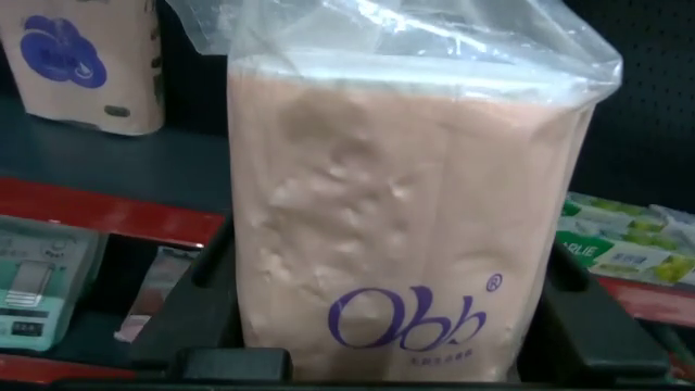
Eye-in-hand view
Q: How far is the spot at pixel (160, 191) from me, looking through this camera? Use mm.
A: 385
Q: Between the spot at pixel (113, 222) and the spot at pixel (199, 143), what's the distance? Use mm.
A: 142
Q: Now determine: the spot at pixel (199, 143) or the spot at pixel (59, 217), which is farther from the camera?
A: spot at pixel (199, 143)
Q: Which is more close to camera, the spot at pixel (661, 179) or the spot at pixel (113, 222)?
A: spot at pixel (113, 222)
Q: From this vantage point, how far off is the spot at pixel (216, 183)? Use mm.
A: 414
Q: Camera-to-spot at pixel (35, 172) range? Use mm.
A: 369
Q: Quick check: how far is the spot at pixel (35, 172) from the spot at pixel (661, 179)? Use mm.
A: 935
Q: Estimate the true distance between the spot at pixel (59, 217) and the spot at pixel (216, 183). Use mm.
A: 157
